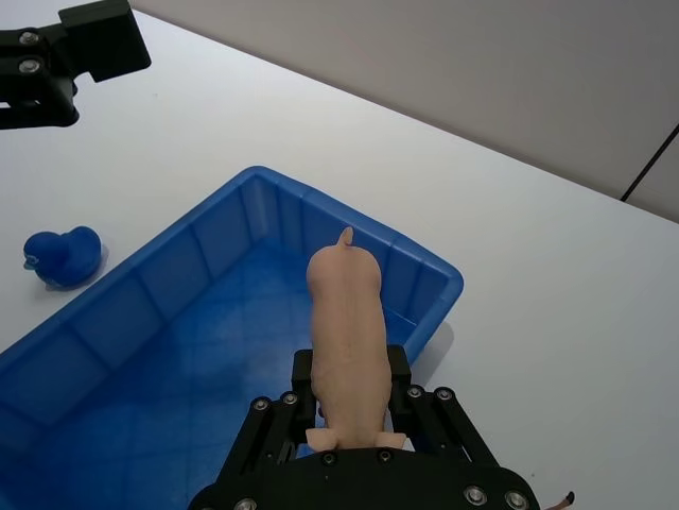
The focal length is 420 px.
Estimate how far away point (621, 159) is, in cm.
39.9
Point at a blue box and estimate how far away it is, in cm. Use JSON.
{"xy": [160, 281], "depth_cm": 28.0}
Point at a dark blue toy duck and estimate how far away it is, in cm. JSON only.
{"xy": [63, 256], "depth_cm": 31.3}
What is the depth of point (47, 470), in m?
0.244
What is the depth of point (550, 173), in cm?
43.5
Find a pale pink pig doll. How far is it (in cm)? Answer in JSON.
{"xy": [349, 312], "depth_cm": 15.6}
